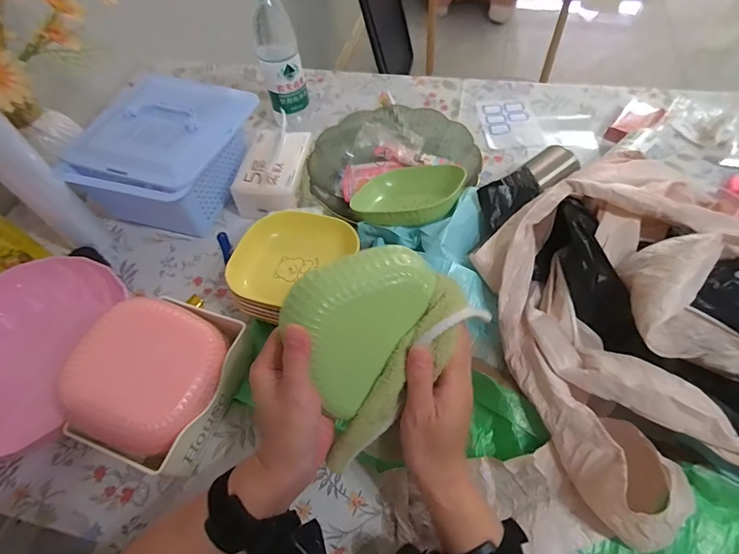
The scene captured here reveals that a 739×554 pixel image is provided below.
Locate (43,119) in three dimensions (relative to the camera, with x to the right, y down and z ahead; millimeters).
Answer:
(-470, -227, 595)

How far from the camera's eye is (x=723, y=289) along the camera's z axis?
1.268 feet

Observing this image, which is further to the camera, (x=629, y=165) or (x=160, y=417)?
(x=629, y=165)

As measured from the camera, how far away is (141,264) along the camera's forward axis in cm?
58.8

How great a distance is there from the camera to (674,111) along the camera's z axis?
671mm

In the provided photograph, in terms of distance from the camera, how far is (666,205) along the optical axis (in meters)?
0.43

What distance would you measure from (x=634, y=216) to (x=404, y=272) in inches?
11.74

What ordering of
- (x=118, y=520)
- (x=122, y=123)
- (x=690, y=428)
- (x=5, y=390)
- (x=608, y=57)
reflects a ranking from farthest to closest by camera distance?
1. (x=608, y=57)
2. (x=122, y=123)
3. (x=5, y=390)
4. (x=118, y=520)
5. (x=690, y=428)

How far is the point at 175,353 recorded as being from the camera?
406mm

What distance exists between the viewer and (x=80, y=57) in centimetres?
54.9

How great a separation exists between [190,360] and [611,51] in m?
2.75

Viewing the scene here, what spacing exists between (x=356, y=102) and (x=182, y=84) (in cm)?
29.5

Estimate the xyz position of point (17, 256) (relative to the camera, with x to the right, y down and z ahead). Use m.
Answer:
(-0.468, -0.027, 0.548)

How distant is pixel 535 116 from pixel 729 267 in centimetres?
40.9

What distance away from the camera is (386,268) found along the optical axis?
0.32 metres

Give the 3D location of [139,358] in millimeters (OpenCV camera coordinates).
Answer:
(-218, 77, 391)

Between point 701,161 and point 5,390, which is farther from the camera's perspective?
point 701,161

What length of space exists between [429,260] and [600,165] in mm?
250

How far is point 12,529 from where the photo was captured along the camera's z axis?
0.75m

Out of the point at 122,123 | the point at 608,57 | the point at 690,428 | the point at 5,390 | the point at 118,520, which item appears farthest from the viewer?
the point at 608,57

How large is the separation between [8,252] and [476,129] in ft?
2.29

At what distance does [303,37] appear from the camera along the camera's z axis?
63.52 inches

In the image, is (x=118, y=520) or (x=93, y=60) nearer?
(x=118, y=520)
